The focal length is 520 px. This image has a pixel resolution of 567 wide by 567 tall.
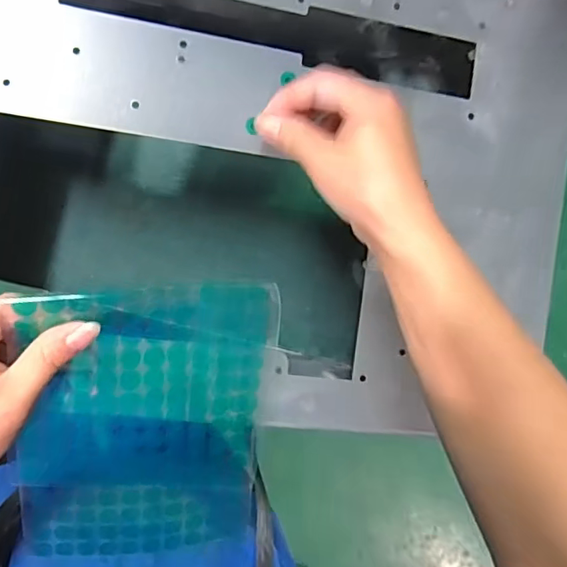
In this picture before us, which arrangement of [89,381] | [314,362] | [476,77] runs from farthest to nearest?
[314,362], [476,77], [89,381]

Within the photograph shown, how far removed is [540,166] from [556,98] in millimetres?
54

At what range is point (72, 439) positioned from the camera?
0.271 metres

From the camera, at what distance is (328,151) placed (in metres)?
0.304

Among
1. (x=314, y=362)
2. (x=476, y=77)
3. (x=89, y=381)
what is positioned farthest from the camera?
(x=314, y=362)

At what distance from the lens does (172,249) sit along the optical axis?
0.462 metres

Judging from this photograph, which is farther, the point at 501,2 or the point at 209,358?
the point at 501,2

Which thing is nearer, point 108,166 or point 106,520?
point 106,520

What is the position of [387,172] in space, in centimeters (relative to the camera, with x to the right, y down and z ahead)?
(5.1, -5.8, 28.5)

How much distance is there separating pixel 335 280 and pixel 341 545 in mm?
1166

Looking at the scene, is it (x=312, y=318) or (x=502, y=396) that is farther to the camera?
(x=312, y=318)

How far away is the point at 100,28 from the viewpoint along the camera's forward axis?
296mm

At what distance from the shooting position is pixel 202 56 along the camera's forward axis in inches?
12.81

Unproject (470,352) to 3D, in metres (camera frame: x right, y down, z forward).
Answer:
(0.087, 0.033, 0.285)

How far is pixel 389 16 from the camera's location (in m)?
0.375

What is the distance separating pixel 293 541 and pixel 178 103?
138.4cm

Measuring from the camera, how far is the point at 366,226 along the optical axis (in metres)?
0.292

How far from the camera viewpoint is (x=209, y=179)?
46.0 cm

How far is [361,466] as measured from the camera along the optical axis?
57.06 inches

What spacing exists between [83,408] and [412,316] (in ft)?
0.598

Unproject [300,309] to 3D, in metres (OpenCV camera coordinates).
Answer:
(0.011, 0.023, 0.512)

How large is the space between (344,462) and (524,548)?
1211 mm

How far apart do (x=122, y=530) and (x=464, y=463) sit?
0.192 m
